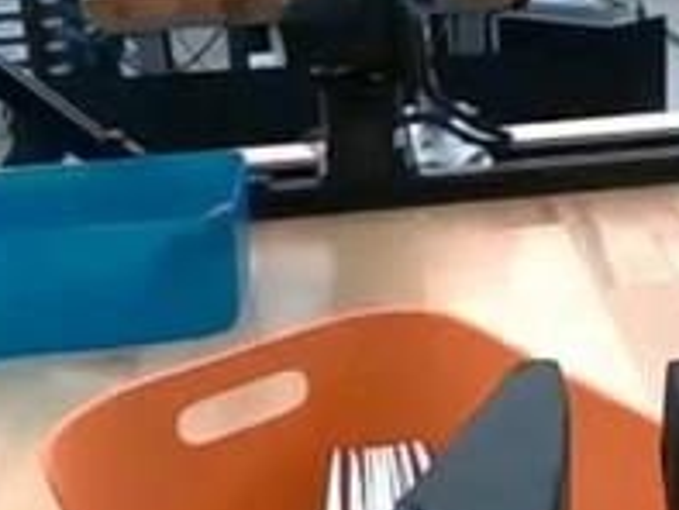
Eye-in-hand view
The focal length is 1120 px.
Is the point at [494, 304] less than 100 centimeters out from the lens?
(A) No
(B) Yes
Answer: (B)
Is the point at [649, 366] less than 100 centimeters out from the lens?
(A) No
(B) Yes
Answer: (B)
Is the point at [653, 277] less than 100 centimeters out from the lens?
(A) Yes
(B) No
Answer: (A)
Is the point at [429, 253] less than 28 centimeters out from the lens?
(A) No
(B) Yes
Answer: (A)
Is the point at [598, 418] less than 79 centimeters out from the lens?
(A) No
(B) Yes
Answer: (B)
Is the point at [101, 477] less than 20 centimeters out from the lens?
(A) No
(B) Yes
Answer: (A)
